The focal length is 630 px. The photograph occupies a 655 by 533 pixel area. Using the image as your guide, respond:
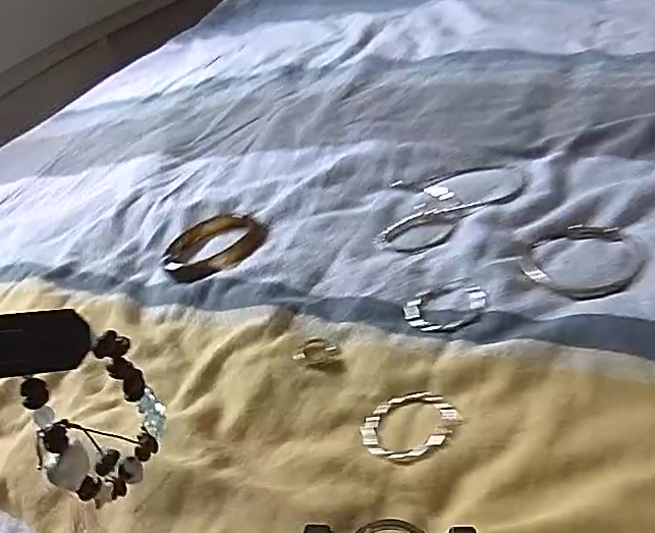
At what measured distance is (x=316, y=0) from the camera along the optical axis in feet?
4.269

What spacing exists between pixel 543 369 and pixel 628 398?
0.042m

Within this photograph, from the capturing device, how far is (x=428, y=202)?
42.3 cm

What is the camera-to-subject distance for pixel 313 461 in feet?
0.876

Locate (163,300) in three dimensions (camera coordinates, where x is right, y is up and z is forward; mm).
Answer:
(-109, -20, 410)

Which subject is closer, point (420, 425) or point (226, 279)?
point (420, 425)

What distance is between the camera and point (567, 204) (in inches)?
15.00

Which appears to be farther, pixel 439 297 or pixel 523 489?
pixel 439 297

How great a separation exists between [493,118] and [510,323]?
264mm

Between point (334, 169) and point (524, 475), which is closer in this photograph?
point (524, 475)

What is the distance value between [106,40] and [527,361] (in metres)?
1.943

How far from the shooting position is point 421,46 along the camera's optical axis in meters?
0.763

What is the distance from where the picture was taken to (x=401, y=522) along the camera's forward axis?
9.02 inches

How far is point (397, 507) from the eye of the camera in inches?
9.28

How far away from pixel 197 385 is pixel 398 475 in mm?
127

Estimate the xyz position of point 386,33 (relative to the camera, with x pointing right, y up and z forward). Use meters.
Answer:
(0.078, 0.341, 0.868)

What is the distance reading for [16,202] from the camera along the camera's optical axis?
700 mm

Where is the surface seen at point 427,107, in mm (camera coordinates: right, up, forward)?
(88, 148, 564)

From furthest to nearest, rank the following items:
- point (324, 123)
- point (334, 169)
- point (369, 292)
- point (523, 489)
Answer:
point (324, 123) → point (334, 169) → point (369, 292) → point (523, 489)

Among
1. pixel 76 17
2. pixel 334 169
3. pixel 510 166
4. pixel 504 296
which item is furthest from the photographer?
pixel 76 17

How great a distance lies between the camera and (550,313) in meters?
0.302

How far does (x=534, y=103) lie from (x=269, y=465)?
1.313 feet

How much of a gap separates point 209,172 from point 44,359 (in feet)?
1.343
